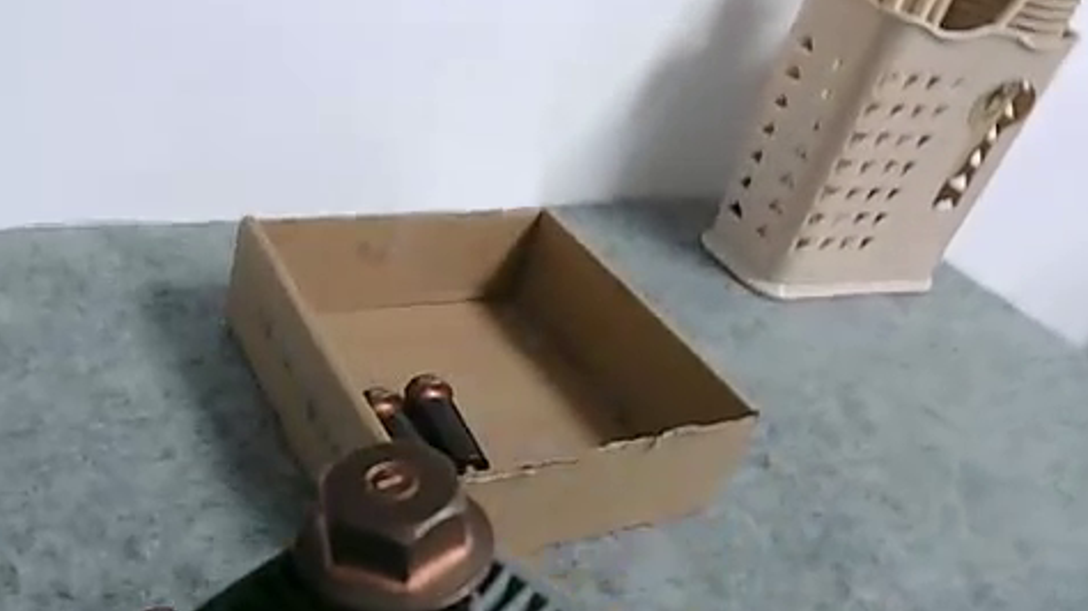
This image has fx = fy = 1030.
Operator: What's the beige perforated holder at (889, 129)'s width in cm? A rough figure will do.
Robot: about 15 cm
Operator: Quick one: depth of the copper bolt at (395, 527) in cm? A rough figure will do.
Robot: about 11 cm
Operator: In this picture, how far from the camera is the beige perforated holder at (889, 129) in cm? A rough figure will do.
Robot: about 57 cm
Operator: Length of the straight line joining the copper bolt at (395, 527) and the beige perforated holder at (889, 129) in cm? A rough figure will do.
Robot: about 55 cm
